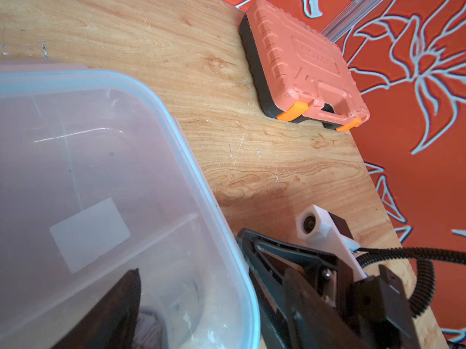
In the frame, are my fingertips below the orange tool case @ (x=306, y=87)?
yes

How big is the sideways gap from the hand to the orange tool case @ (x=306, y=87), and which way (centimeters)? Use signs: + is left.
-14.7

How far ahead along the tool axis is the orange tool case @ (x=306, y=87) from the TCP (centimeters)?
25.4

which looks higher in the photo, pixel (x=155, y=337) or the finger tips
the finger tips

